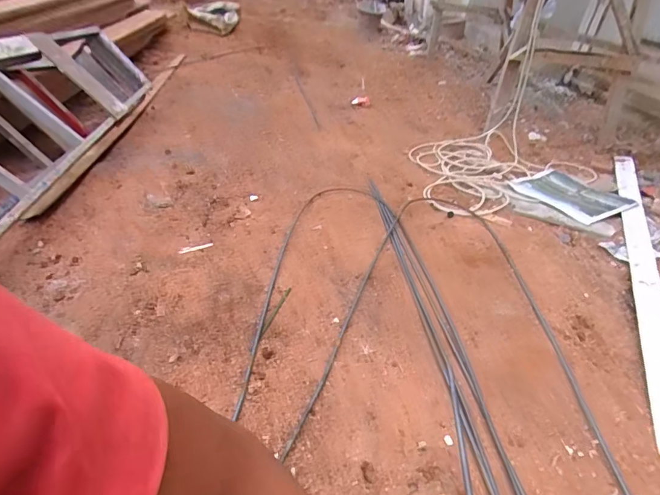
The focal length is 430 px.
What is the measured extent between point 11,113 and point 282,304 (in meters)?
1.27

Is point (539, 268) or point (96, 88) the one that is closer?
point (539, 268)

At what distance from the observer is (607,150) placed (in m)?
1.96

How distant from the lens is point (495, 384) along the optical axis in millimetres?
821

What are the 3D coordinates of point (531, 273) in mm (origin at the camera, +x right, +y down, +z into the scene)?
(534, 68, 1163)

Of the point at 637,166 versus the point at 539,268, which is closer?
the point at 539,268

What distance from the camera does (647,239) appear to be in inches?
52.68

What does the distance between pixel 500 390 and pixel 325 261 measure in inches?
19.03

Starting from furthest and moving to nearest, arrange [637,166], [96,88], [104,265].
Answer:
[637,166] > [96,88] > [104,265]

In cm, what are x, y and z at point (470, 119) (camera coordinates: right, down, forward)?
(71.2, -65.3, 221.1)

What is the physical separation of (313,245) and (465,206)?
1.979 ft

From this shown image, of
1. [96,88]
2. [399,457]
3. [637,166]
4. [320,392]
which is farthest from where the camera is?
[637,166]

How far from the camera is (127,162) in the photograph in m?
1.45

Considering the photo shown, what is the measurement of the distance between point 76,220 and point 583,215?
1558 millimetres

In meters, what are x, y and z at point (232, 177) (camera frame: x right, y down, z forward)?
(-0.336, -0.242, 1.467)

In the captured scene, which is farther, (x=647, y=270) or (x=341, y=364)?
(x=647, y=270)

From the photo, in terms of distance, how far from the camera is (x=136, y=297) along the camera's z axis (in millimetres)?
904

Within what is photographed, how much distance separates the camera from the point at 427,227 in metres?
1.31

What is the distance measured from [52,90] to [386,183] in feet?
4.62

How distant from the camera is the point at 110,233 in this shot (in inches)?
43.77

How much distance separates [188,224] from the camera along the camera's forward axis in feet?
3.94

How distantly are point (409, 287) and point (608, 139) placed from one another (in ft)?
5.23

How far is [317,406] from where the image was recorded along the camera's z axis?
0.72 m
